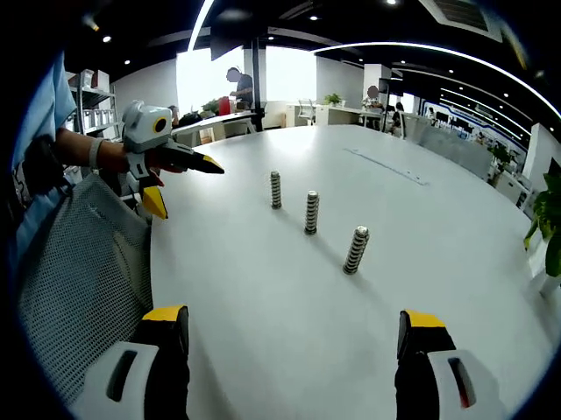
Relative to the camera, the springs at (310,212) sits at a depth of 23.1 cm.
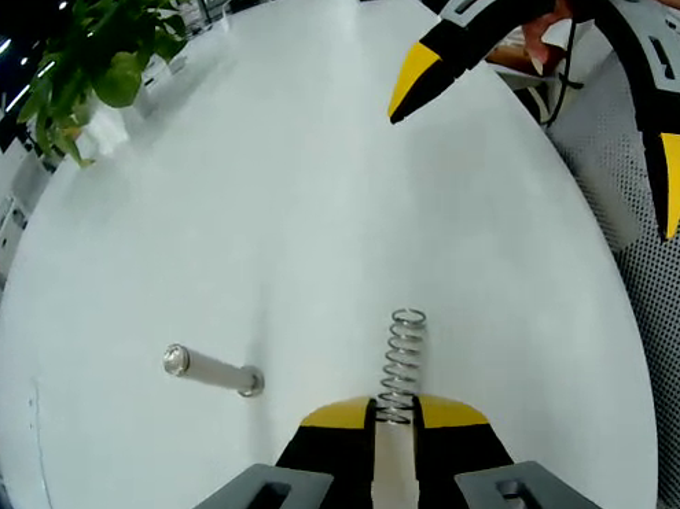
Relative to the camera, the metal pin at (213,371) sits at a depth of 10.3 cm.
